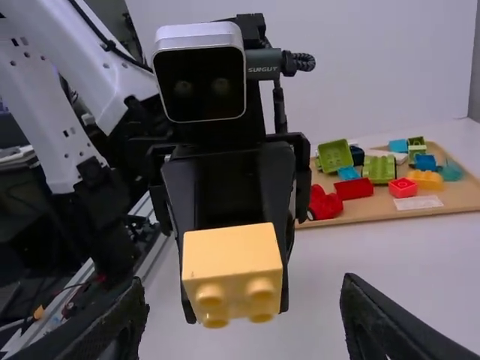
Ignore everything else; how wide is the yellow lego block near (x=232, y=271)? In centimeters, please. A rough figure will do.
Around 3cm
Depth reading at the yellow lego block near (x=232, y=271)? In centimeters, please. A rough figure will do.
Around 9cm
